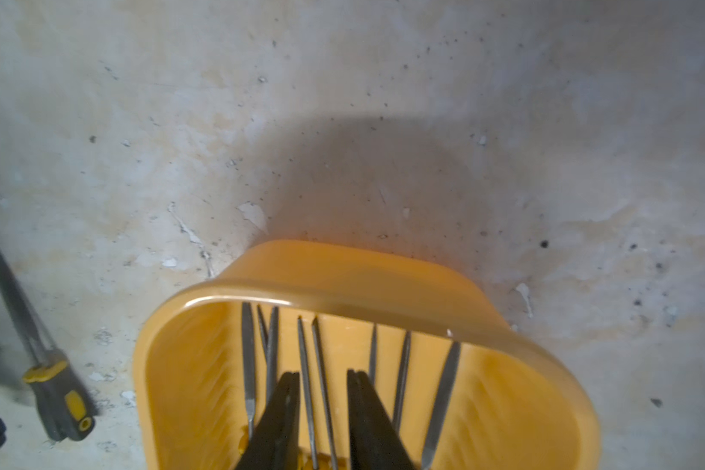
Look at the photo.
> what's the forward distance to the black-and-yellow handle at pixel (64, 404) from the fingertips along the gripper's pointing direction
7.1 centimeters
> Please state the horizontal and vertical adjustment that aligns the gripper's axis with the black-and-yellow handle at pixel (64, 404).
left by 18.8 centimeters, then down by 11.9 centimeters
